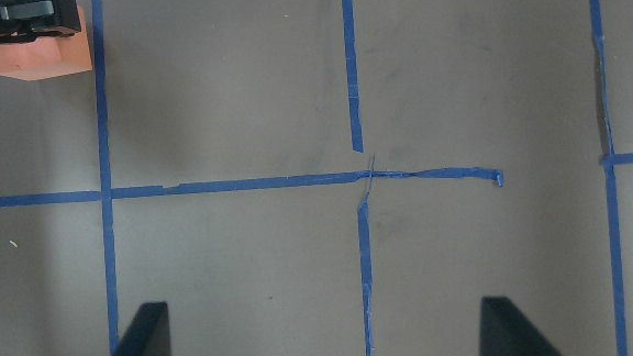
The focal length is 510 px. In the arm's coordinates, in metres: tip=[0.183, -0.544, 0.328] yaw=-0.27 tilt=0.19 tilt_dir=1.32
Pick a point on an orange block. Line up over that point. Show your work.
Orange block: at (47, 57)
Where the gripper would land: (302, 219)
Gap right in the image ~ -0.211 m
Gap up in the image ~ 0.145 m
Image right, in the arm's axes = (cos(yaw), sin(yaw)) = (cos(-0.27), sin(-0.27)) = (0.964, -0.267)
Image up, in the arm's axes = (-sin(yaw), cos(yaw)) = (0.267, 0.964)
Move = gap right * image right + gap up * image up = -0.211 * (0.964, -0.267) + 0.145 * (0.267, 0.964) = (-0.165, 0.196) m
Goal = tip + move = (0.183, -0.544) + (-0.165, 0.196) = (0.018, -0.348) m
Length of the move = sqrt((-0.165)**2 + 0.196**2) = 0.256 m
Lined up before moving (within 0.02 m)? 0.256 >= 0.02, so no
